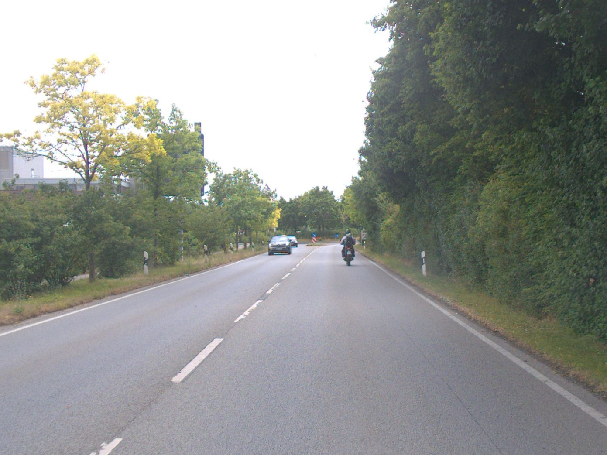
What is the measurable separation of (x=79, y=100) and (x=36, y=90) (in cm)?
152

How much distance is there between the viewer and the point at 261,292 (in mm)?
18494

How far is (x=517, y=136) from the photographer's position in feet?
36.7

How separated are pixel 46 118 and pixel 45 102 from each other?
24.7 inches

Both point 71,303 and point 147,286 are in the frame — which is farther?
point 147,286

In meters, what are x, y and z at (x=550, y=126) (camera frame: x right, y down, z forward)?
(3.52, -1.37, 9.89)

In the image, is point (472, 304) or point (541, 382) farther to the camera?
point (472, 304)

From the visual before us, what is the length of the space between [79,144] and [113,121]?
2043 mm

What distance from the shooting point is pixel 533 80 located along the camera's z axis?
10333 millimetres

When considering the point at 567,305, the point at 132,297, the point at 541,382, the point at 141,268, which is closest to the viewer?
the point at 541,382

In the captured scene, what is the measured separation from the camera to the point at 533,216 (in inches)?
503

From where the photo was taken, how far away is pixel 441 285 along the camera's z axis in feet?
68.1

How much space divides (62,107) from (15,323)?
9.97 meters

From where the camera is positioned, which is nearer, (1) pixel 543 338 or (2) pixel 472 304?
(1) pixel 543 338

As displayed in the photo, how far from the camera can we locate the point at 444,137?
22.0 meters

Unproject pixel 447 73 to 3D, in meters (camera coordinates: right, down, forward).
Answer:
(2.36, -2.39, 11.40)

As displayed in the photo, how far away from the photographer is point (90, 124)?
75.6 feet

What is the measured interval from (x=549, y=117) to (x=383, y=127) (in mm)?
14724

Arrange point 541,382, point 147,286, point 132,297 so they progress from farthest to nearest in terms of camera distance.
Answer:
1. point 147,286
2. point 132,297
3. point 541,382

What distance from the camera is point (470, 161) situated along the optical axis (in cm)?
1832

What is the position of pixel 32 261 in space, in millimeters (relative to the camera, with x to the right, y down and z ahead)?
(-6706, 799, 17884)

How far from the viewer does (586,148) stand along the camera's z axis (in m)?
8.91

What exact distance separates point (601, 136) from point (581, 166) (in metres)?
0.56
